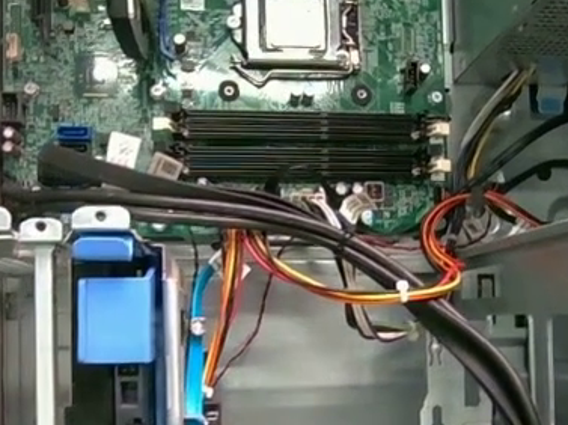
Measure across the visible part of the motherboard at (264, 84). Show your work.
True size: about 24.7 cm
Edge pixels: (3, 84), (445, 84)
Apparent size = 445 - 3 = 442 px
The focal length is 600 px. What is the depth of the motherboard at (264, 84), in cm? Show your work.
Depth = focal length * true size / apparent size = 600 * 24.7 / 442 = 33.5 cm
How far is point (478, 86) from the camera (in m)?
0.361
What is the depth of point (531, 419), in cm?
22.5
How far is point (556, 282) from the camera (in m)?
0.239
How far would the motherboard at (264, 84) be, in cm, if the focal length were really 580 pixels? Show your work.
Depth = focal length * true size / apparent size = 580 * 24.7 / 442 = 32.4 cm
